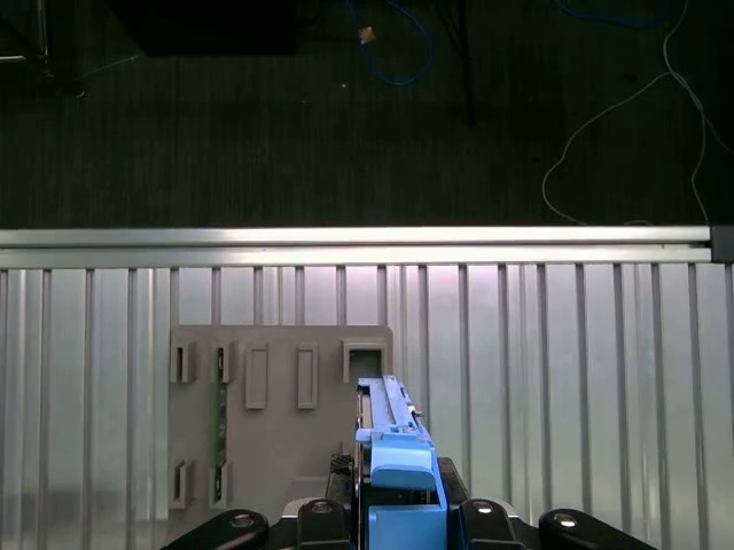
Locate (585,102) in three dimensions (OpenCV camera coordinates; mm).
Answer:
(643, -526, 1325)

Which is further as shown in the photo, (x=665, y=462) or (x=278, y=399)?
(x=665, y=462)

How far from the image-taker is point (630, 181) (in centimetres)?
132.7

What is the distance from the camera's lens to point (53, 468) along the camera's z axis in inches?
16.40

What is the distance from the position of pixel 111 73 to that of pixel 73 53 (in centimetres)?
11.4

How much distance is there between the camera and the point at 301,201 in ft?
4.133

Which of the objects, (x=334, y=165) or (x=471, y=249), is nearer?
(x=471, y=249)

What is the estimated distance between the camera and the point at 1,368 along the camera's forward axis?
418mm

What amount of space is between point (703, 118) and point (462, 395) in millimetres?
1428

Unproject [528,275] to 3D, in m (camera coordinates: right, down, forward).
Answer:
(0.160, -0.005, 0.451)

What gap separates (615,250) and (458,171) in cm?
87.9

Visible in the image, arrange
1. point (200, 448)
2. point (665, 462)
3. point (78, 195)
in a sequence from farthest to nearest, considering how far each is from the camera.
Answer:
point (78, 195), point (665, 462), point (200, 448)

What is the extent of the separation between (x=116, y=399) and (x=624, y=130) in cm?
146.0

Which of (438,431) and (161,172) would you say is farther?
(161,172)

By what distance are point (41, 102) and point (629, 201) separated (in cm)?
168.3

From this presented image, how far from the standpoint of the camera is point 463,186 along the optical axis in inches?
50.75

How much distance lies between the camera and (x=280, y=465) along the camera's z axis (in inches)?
16.43

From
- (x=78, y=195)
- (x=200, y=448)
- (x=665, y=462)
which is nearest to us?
(x=200, y=448)

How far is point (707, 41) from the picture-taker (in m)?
1.361

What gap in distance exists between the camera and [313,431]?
1.379 feet

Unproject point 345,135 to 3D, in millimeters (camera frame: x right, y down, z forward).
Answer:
(-60, -408, 1275)

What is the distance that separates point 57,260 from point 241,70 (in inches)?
40.05

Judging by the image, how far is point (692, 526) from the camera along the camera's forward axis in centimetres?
45.1
